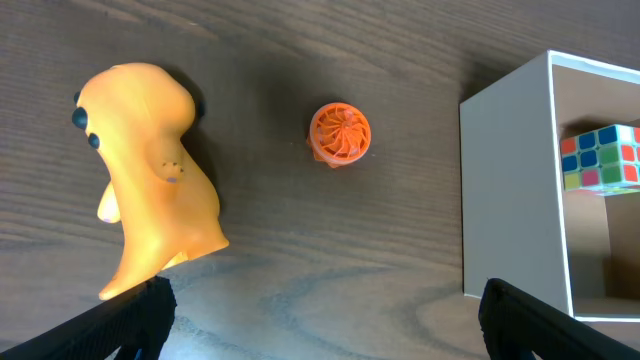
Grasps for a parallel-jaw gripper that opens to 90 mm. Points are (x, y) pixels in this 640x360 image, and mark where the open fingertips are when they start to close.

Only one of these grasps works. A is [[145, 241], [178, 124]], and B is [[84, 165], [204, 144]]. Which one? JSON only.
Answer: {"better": "B", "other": "too_narrow"}

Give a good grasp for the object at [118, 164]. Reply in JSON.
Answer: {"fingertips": [[91, 179], [215, 157]]}

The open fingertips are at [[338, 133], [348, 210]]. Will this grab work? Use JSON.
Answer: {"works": false, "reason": "finger_hits_object"}

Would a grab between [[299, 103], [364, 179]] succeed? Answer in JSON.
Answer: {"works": true}

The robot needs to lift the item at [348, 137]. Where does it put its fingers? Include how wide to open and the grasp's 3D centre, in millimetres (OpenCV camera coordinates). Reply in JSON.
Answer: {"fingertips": [[304, 109], [364, 168]], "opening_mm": 73, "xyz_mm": [10, -36, 283]}

